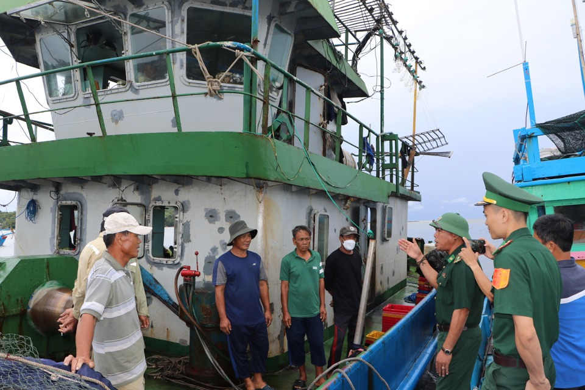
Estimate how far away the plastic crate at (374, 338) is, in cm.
584.0
